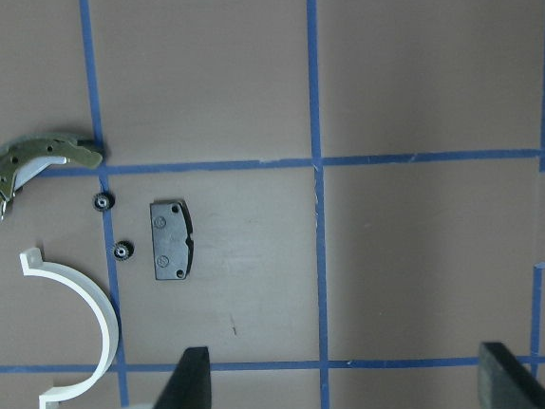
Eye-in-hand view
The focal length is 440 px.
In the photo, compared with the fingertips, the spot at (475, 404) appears lower.
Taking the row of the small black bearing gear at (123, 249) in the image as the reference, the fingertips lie below it.
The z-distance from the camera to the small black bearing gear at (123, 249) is 0.49 m.
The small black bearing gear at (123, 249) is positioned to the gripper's left.
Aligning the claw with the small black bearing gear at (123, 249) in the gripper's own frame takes 0.22 m to the left and 0.04 m down.
